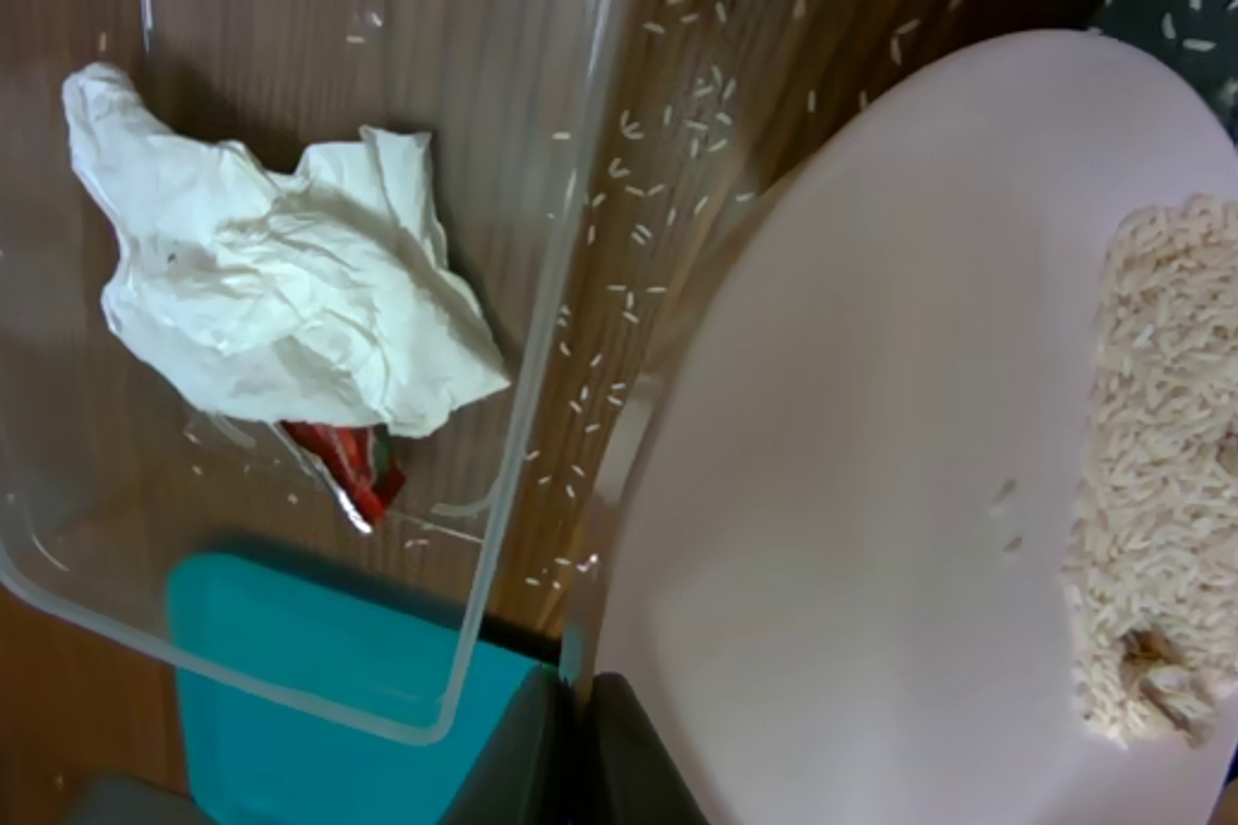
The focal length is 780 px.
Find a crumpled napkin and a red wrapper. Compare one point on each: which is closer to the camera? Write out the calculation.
Crumpled napkin: at (272, 267), depth ≈ 26.5 cm
Red wrapper: at (346, 464), depth ≈ 30.6 cm
Compare the depths: 26.5 < 30.6
Closer: crumpled napkin
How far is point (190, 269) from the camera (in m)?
0.27
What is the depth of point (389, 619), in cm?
40.2
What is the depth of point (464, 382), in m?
0.29
